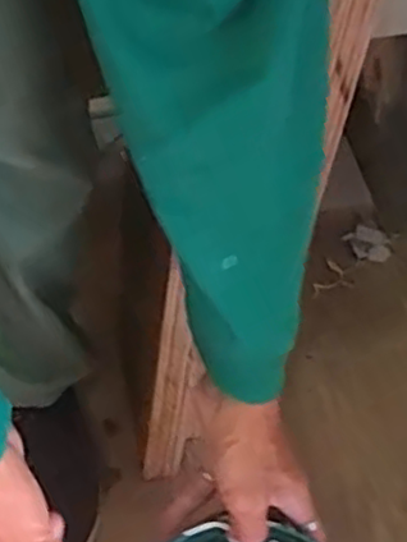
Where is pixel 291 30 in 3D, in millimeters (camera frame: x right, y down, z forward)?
(33, -91, 318)

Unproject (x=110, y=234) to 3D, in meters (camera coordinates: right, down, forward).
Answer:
(-0.095, -0.036, 0.824)

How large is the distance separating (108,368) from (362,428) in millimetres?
289

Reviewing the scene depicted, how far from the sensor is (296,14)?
316mm

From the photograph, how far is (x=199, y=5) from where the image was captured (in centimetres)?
30.7

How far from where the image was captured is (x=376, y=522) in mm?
778

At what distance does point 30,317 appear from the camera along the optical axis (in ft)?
2.166

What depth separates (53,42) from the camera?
20.79 inches

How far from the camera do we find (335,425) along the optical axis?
2.794ft

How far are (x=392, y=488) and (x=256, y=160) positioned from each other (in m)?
0.545

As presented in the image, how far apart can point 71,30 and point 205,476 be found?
307 mm

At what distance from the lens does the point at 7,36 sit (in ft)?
1.641

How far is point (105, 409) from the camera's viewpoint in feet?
2.881

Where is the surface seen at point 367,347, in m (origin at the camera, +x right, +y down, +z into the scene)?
(0.187, 0.088, 0.913)

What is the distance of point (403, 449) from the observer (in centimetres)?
82.4
